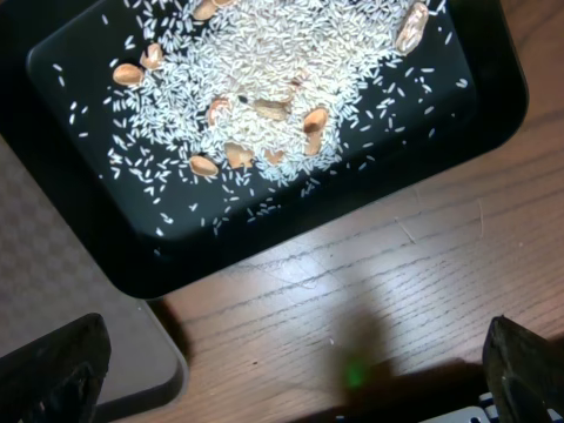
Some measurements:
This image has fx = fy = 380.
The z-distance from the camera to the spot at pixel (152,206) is 0.275 metres.
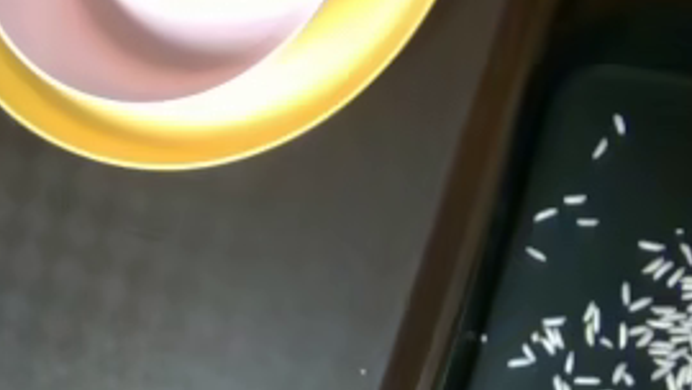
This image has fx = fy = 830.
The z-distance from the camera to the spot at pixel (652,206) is 0.270 metres.
